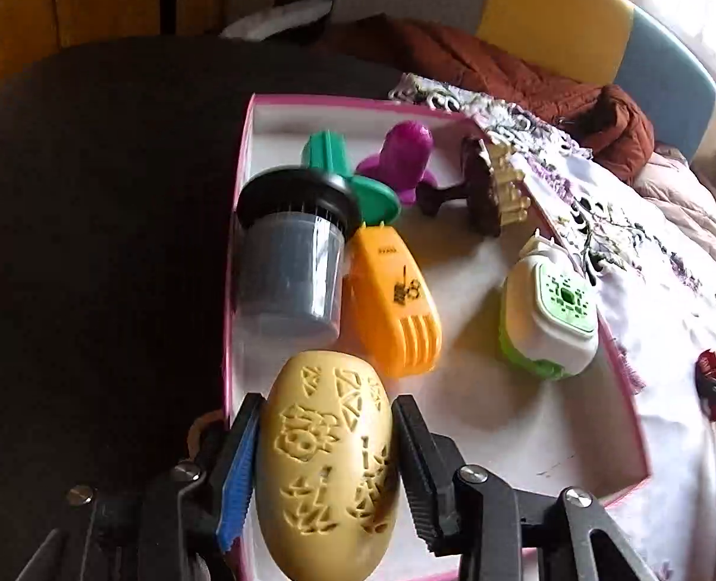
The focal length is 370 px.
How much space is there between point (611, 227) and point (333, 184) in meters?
0.304

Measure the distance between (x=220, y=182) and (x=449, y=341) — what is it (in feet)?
0.562

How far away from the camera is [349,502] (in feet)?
0.262

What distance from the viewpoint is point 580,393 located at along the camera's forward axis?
17.3 centimetres

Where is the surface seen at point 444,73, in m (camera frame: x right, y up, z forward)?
(0.157, 0.380, 0.547)

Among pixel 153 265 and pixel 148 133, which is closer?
pixel 153 265

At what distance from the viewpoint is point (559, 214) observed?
0.281 m

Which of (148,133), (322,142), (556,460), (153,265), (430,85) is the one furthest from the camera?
(430,85)

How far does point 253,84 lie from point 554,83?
0.656 meters

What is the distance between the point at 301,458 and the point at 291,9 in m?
0.855

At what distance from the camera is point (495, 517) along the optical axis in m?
0.060

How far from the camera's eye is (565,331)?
5.68 inches

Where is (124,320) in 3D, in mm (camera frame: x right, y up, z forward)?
(-113, -14, 152)

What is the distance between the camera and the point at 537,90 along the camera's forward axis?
596 mm

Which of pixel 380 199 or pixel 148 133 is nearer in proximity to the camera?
pixel 380 199

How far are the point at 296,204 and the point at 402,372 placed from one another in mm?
81

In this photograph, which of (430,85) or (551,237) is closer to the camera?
(551,237)

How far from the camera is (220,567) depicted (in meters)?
0.099

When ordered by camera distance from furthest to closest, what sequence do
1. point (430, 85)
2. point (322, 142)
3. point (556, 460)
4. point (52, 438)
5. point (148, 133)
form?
point (430, 85), point (148, 133), point (322, 142), point (556, 460), point (52, 438)

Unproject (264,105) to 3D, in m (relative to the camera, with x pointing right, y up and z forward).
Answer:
(-0.067, 0.140, 0.244)

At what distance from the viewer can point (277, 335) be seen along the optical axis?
14.2 centimetres

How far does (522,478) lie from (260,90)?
0.369 m

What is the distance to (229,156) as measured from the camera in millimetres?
238
